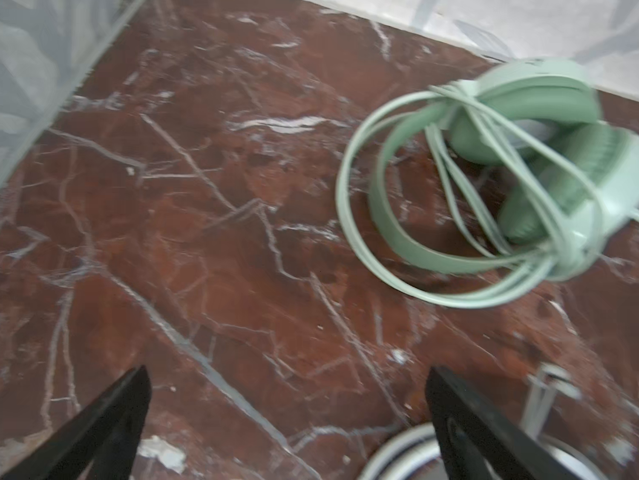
Q: Looking at the image, how far left or right of the fingertips is the mint-green headphones at <581, 192>, in cm? Answer in a sentence.
A: Lining my fingers up with the mint-green headphones at <581, 192> takes a sideways move of 19.8 centimetres right.
Q: How much does the wrist need to advance for the fingertips to be even with the mint-green headphones at <581, 192>, in cm? Answer in a sentence.
A: Projected onto the approach axis, the distance from the fingertips to the mint-green headphones at <581, 192> comes to 11.5 centimetres.
Q: In the tool frame, what's the up-or-down component of the offset to the mint-green headphones at <581, 192> from the tool axis, in cm? Answer in a sentence.
A: In the gripper frame, the vertical correction needed to align with the mint-green headphones at <581, 192> is 1.9 centimetres up.
